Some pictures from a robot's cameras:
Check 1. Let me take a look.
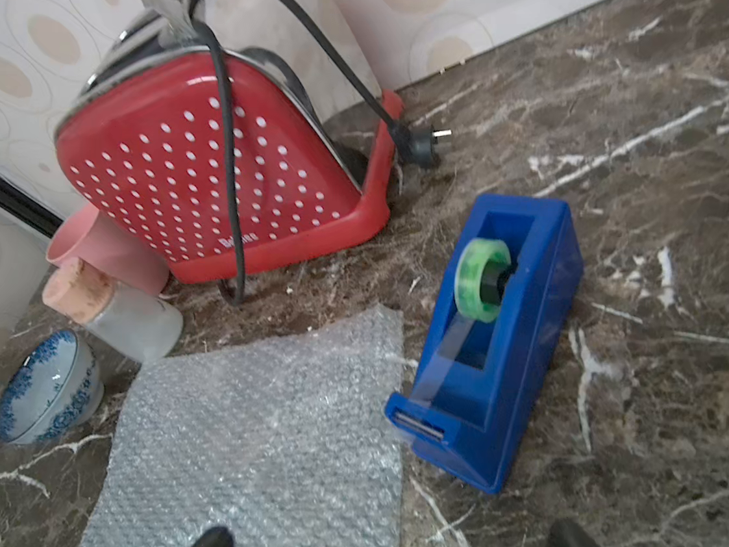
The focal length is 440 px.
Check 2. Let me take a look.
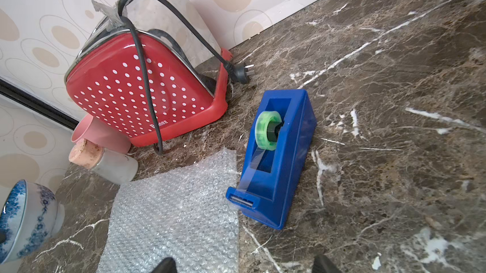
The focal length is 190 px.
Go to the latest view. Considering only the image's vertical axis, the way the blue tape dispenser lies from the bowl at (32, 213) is up.
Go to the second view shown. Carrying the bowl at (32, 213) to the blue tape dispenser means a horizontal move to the right in the frame.
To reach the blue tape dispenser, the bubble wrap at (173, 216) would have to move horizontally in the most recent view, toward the right.
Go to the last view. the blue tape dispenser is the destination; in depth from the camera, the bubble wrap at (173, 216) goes closer
